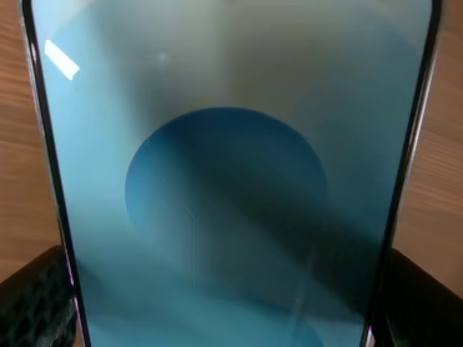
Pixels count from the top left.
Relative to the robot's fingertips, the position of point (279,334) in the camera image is lower.
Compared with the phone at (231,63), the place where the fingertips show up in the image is lower.
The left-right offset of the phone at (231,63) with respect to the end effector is 2 mm to the right.
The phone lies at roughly 70 mm from the camera.
